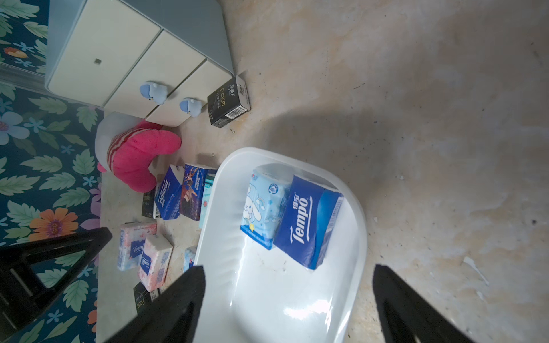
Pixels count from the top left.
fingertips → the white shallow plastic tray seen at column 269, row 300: 176 millimetres
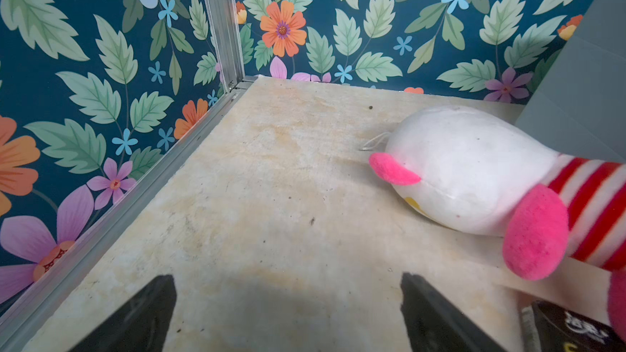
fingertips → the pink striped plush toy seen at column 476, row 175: 143 millimetres
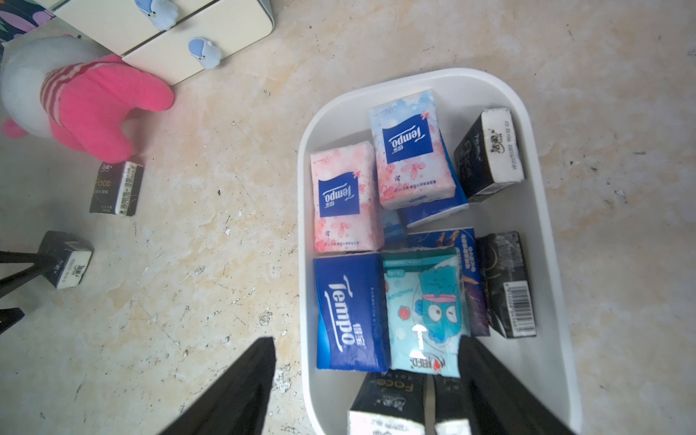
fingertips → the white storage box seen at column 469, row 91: 178 millimetres
